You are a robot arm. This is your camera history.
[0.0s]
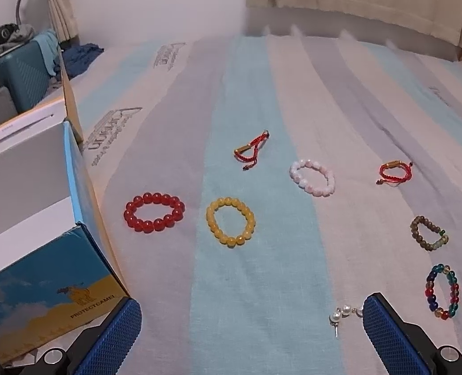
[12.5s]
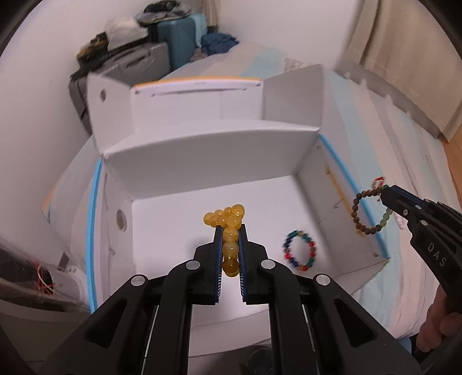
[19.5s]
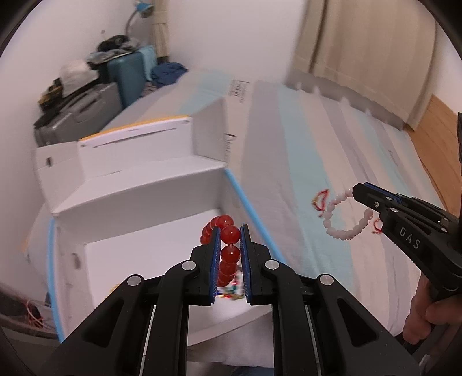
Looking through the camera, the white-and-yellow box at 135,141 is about 43 centimeters away.
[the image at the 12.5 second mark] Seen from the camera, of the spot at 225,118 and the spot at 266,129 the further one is the spot at 225,118.
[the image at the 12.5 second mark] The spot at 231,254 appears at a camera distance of 11 centimeters.
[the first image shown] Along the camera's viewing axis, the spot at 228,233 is 32 centimeters out.
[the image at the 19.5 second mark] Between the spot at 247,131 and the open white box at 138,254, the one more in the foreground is the open white box at 138,254.
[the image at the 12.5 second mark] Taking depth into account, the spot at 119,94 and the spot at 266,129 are 29 centimeters apart.
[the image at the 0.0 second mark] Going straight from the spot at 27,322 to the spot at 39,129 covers 47 centimeters.
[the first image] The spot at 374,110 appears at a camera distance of 58 centimeters.
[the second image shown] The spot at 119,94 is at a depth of 26 centimeters.
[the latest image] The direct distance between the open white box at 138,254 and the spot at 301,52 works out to 119 centimeters.
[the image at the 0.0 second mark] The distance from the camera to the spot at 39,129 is 49 centimeters.
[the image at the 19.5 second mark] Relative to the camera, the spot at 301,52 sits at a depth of 74 centimeters.
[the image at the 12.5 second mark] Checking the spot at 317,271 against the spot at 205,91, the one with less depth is the spot at 317,271.
